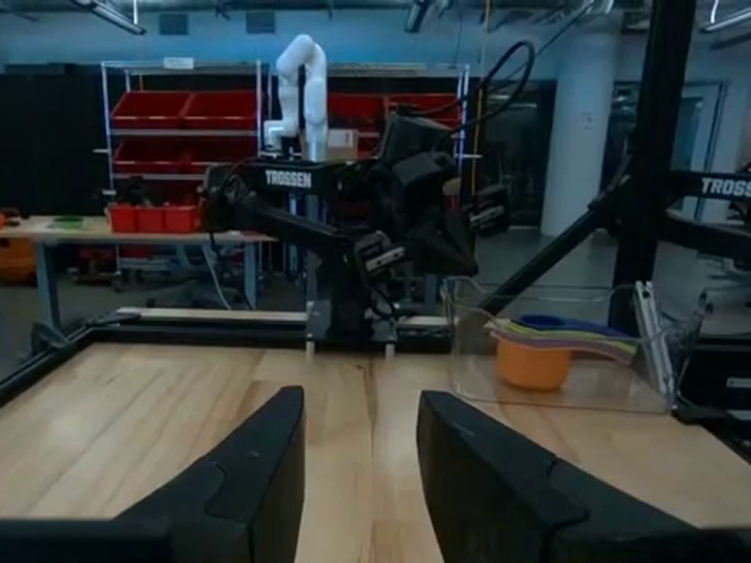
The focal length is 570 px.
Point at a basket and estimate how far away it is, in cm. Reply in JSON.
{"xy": [542, 354], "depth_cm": 62.9}
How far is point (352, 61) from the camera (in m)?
5.03
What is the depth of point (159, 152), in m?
4.48
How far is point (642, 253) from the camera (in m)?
0.73
